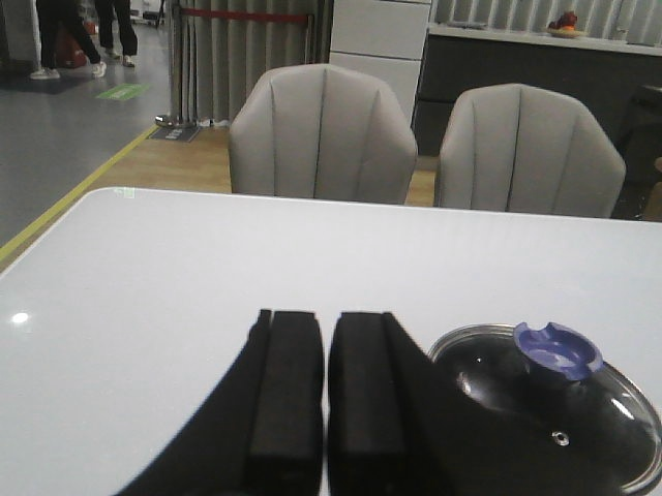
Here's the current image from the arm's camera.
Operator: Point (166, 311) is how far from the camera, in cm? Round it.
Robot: ~59 centimetres.
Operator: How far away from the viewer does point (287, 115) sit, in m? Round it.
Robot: ~1.34 metres.
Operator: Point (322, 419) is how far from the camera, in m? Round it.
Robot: ~0.08 metres.
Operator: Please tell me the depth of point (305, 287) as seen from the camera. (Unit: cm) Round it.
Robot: ~66 centimetres.
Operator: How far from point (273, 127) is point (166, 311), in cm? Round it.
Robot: ~82 centimetres.
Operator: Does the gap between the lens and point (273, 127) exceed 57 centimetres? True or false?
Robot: True.
